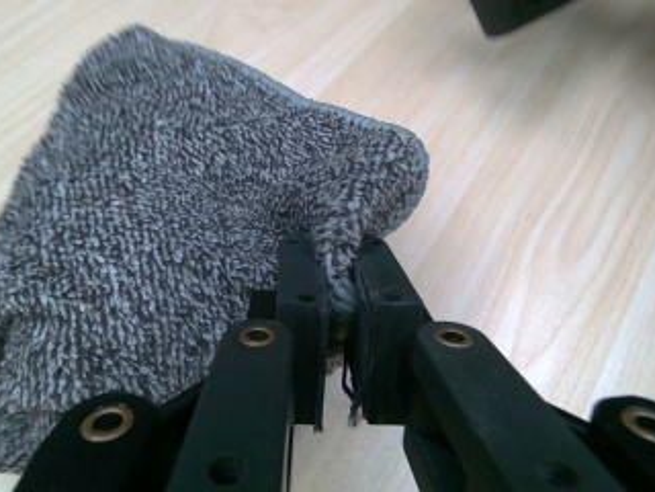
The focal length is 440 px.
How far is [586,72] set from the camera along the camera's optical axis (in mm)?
236

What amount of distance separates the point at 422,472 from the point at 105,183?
0.374ft

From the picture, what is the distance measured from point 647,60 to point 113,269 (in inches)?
10.93

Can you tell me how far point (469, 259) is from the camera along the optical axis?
17.1 centimetres

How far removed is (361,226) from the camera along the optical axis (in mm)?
108

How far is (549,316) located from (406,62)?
0.142 metres

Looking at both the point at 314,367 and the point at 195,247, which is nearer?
the point at 314,367

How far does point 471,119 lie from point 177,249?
0.154m

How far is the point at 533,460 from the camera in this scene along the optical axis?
5.1 centimetres

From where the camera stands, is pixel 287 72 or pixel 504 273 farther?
pixel 287 72

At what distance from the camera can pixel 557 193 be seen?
191 mm

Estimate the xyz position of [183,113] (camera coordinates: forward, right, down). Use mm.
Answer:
(156, -52, -48)

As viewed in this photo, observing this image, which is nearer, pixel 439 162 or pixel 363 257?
pixel 363 257

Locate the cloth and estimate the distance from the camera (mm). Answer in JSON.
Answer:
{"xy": [164, 247], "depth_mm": 116}

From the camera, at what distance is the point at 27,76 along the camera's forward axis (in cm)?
20.8

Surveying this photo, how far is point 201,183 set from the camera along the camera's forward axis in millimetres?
137

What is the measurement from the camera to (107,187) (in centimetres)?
12.7

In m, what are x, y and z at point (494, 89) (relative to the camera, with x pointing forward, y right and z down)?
(0.224, 0.081, -0.077)
